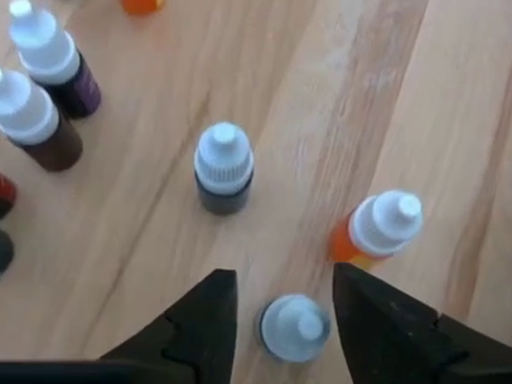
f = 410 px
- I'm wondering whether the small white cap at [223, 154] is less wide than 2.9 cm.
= yes
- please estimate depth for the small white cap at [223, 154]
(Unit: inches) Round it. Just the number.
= 4
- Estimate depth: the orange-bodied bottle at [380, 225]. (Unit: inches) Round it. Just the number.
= 5
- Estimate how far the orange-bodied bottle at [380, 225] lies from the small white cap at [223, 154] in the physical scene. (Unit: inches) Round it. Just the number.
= 2
